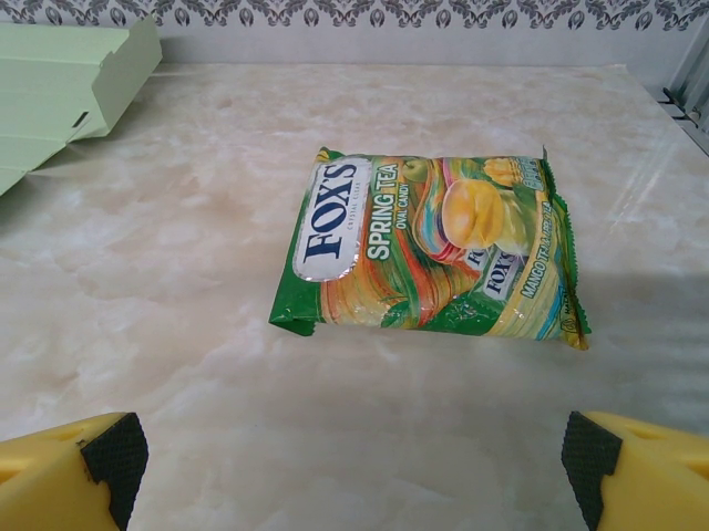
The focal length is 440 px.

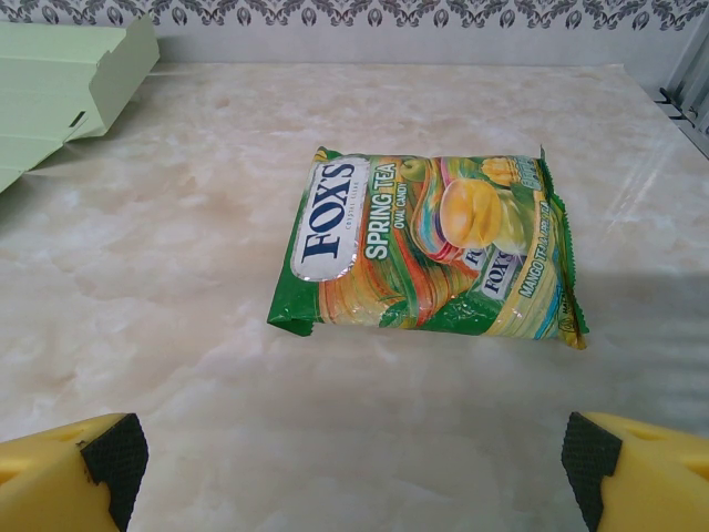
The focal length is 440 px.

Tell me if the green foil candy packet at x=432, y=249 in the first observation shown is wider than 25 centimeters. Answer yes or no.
no
